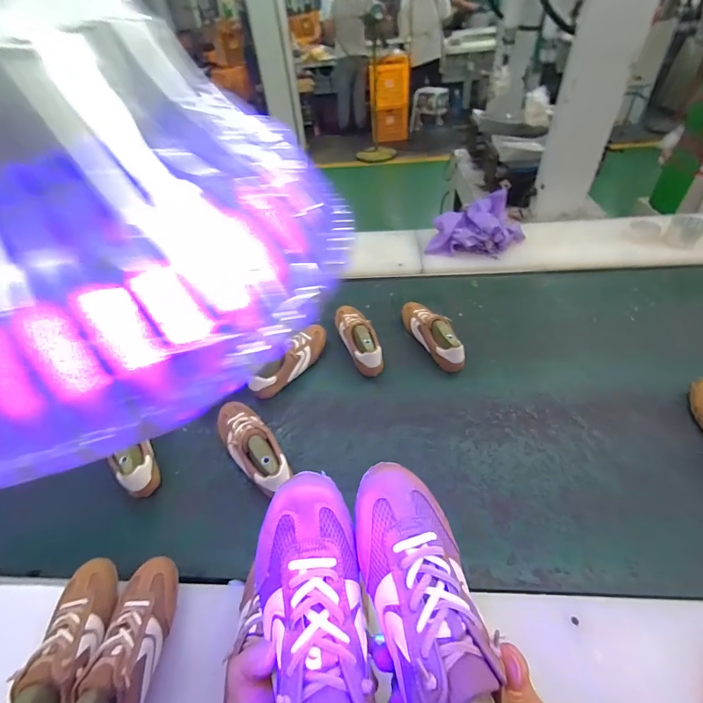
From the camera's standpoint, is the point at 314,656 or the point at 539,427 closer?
the point at 314,656

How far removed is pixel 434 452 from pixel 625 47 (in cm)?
119.6

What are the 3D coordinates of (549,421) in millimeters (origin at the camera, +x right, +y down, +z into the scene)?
(430, 153, 806)

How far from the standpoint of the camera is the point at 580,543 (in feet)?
2.026

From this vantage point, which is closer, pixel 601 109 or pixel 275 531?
pixel 275 531

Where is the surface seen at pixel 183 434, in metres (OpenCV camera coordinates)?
(-0.387, 0.192, 0.852)

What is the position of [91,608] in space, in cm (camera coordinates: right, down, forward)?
(-37.4, 36.9, 53.1)

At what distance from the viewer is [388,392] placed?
886 millimetres

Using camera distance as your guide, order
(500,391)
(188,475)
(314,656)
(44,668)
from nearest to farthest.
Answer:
(314,656), (44,668), (188,475), (500,391)

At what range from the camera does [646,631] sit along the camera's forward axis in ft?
1.755

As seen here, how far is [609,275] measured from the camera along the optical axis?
1141 mm

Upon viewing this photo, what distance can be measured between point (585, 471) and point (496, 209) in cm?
85.4

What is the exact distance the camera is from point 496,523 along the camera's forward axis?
0.659m

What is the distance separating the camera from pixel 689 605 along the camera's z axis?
0.548m

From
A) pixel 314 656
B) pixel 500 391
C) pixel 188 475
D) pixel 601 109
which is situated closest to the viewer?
pixel 314 656

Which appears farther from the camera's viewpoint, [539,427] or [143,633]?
[539,427]

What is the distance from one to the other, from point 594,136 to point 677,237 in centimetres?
40.6

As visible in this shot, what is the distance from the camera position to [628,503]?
0.664 meters

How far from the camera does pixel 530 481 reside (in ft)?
2.320

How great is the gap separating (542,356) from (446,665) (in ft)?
3.190

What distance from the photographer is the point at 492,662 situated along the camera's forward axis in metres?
0.253

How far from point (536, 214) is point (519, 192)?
0.351 ft

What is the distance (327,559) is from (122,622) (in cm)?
41.3
